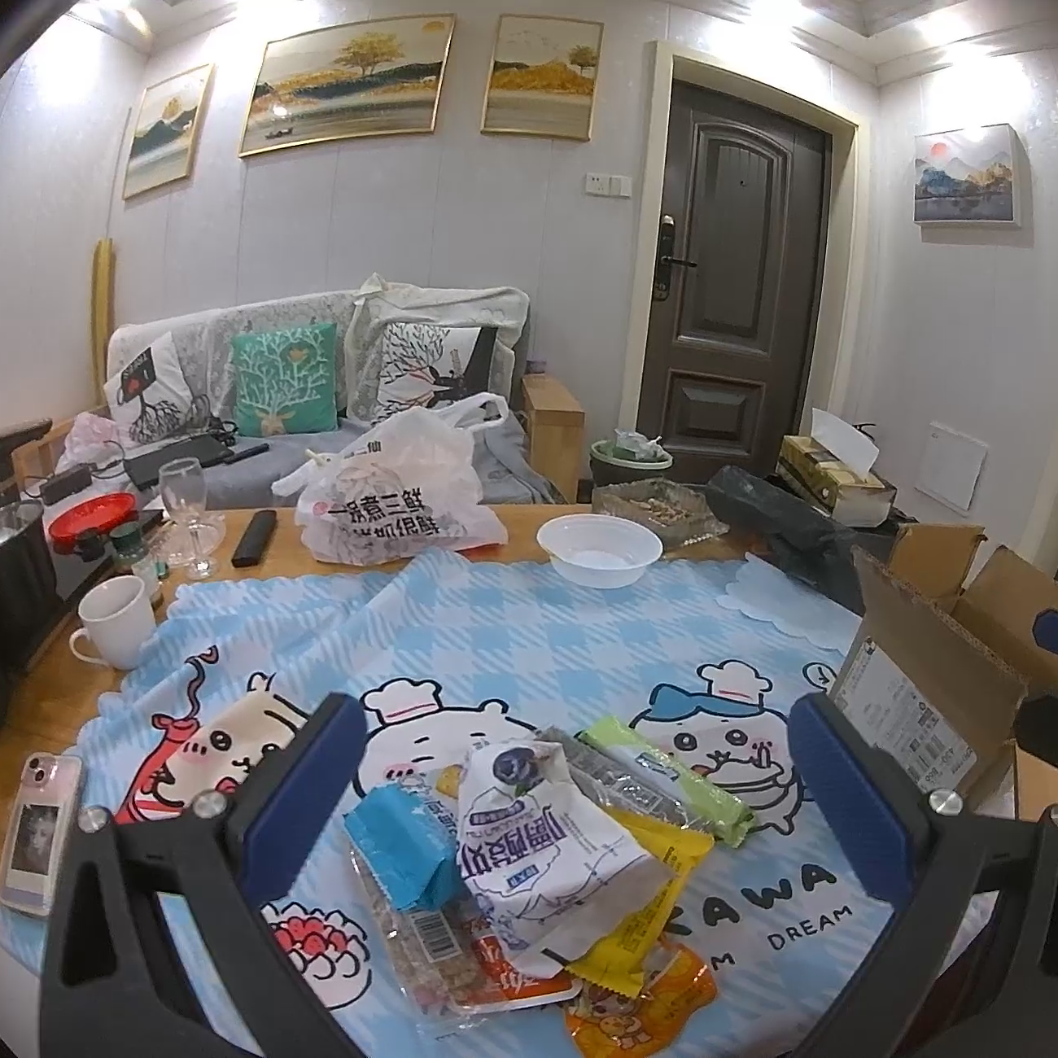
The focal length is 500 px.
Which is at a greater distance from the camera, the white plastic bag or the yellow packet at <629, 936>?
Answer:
Looks like the white plastic bag.
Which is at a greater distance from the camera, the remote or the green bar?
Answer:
Looks like the remote.
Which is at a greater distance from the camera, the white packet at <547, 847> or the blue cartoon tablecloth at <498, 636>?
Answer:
Looks like the blue cartoon tablecloth.
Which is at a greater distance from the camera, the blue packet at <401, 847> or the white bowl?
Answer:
Looks like the white bowl.
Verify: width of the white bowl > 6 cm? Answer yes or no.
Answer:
Yes.
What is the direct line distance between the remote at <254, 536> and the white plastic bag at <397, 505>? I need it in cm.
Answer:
Roughly 25 cm in a straight line.
